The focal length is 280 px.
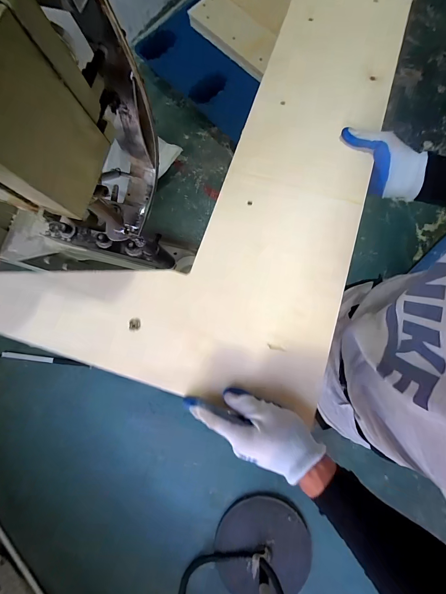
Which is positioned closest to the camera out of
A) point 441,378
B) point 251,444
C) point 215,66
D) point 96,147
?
point 441,378

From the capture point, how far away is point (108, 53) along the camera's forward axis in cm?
28.3

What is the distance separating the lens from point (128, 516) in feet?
4.549

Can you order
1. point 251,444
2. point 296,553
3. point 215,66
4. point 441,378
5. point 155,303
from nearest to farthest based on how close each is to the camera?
point 441,378
point 251,444
point 155,303
point 296,553
point 215,66

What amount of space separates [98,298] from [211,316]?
16.6cm

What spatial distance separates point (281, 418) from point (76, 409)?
4.415 feet

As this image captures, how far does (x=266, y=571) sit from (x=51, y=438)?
1.042 metres

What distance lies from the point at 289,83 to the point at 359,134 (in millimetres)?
164

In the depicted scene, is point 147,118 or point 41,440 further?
point 41,440

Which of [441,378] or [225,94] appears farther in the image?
[225,94]

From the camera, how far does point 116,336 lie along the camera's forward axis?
41.1 centimetres

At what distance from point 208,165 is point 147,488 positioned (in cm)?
165.0

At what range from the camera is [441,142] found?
1380 millimetres

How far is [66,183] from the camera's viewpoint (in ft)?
0.774

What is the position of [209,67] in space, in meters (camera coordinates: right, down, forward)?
(-0.067, -1.257, 1.464)

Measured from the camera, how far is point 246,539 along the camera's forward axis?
1.258 meters

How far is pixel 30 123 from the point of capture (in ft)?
0.635

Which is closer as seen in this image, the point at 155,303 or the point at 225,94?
the point at 155,303

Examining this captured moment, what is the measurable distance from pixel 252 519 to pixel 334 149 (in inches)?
59.17

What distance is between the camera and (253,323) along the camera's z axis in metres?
0.396

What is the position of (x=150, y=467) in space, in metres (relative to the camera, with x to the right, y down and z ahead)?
(-0.326, 0.785, 1.403)

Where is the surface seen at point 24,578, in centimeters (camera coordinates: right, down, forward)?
(-81.4, 116.6, 133.3)

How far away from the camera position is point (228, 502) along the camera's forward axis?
1336 mm
